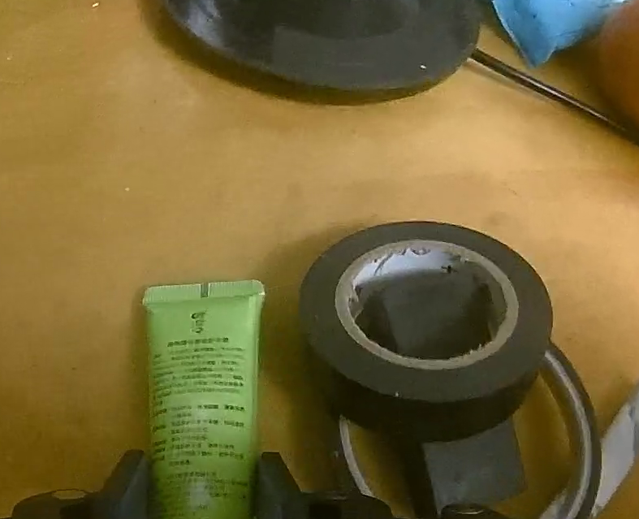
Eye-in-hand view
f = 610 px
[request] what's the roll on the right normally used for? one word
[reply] Taping
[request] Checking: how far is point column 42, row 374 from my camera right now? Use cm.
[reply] 17.0 cm.
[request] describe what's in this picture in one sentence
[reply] A green squeeze tube with dark printed text sits between black gripper fingers on a brownish-yellow surface, next to a roll of black tape, with a round black base and cable, something blue and part of an orange object at the top.
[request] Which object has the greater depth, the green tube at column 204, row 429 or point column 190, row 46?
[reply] Point column 190, row 46.
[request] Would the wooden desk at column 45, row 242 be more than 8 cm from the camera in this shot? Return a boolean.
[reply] True
